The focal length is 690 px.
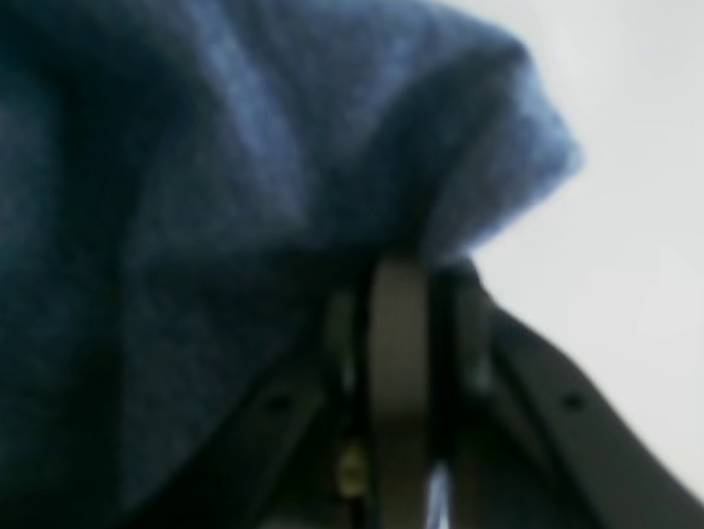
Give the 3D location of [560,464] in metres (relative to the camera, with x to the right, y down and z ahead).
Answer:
(0.022, 0.021, 0.070)

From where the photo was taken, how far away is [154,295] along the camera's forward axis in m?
0.117

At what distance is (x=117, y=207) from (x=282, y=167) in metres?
0.029

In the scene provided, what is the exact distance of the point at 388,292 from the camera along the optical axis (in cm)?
9.8

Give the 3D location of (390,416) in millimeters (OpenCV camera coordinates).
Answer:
(5, 21, 92)

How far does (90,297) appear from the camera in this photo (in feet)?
0.399

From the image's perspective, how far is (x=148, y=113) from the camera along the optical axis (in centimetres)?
11.3

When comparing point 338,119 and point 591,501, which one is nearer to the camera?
point 591,501

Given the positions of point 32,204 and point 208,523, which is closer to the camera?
point 208,523

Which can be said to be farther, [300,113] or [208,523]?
[300,113]

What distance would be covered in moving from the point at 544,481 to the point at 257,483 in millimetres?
31

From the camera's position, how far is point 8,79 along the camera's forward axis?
117mm

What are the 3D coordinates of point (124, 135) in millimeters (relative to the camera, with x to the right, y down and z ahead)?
(-35, -20, 116)

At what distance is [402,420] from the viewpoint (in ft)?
0.301

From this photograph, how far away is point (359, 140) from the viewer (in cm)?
11.2

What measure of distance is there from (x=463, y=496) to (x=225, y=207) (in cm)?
5.7

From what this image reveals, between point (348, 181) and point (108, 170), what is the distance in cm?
3.9

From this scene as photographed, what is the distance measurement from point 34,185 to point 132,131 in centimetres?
1.9

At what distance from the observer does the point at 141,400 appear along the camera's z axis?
0.118 m

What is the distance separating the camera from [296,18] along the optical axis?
0.109 metres
